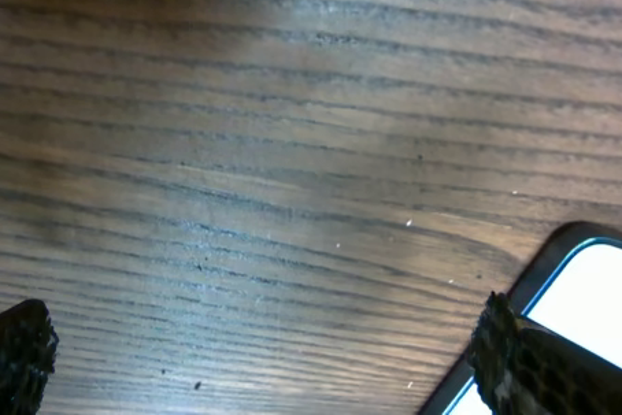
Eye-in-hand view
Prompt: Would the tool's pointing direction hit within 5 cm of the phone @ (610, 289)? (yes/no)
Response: no

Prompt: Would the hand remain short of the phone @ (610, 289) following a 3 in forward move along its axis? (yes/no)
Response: no

